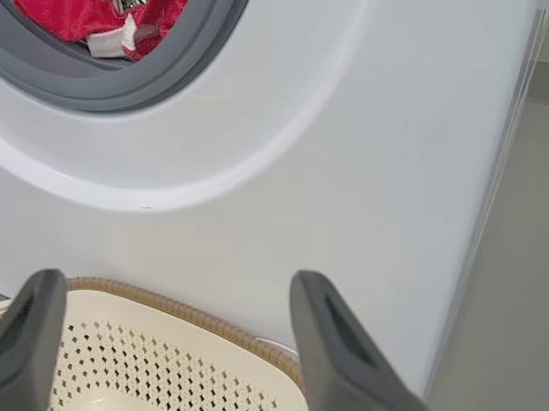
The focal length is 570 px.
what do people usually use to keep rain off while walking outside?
an umbrella
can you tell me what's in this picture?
a close-up of the front of a white washing machine with red fabric inside its round opening, a cream basket with a tan rim below, and two dark gripper fingers at the bottom.
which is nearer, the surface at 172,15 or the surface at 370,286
surface at 370,286
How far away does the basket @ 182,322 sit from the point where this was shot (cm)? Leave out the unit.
49.6
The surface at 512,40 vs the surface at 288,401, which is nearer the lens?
surface at 512,40
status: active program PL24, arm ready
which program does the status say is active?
PL24
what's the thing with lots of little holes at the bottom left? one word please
basket
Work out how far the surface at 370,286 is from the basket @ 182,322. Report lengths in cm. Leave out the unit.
18.2
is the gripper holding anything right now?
no, it looks empty
